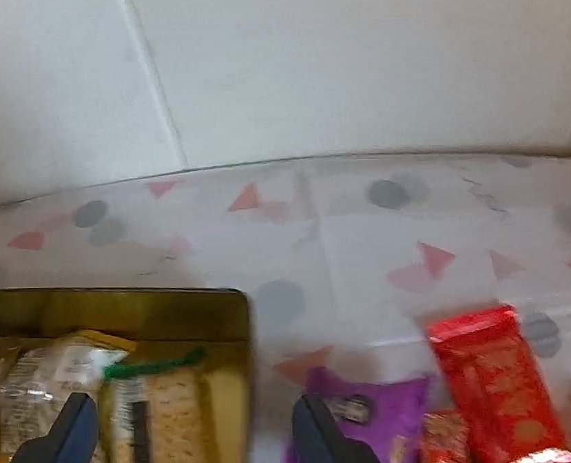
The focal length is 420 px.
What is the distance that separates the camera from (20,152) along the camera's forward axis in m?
0.30

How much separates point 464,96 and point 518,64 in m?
0.06

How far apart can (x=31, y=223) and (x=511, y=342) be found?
37.6 centimetres

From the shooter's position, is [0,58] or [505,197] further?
[505,197]

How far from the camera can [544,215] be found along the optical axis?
10.89 inches

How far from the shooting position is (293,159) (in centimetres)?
33.3

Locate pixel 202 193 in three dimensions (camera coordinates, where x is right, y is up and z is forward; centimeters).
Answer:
(-6.2, 2.9, 31.7)

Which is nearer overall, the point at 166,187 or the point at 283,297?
the point at 283,297

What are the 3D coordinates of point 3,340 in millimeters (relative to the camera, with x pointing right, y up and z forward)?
(-185, -70, 226)

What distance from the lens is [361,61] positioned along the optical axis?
27.5 cm

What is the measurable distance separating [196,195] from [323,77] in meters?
0.13

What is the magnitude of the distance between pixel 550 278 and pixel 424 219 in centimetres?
10.2

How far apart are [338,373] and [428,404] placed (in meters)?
0.05

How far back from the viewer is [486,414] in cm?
17.9

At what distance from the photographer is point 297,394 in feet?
0.71

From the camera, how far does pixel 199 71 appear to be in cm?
27.4

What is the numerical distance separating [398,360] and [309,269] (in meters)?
0.08

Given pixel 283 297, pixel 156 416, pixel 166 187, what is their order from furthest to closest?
pixel 166 187, pixel 283 297, pixel 156 416

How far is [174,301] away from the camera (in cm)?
20.1

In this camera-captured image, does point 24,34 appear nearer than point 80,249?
Yes

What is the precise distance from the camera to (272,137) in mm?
318

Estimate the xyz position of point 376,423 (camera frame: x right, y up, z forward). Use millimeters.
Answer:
(45, -86, 176)

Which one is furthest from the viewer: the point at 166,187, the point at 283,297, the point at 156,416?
the point at 166,187
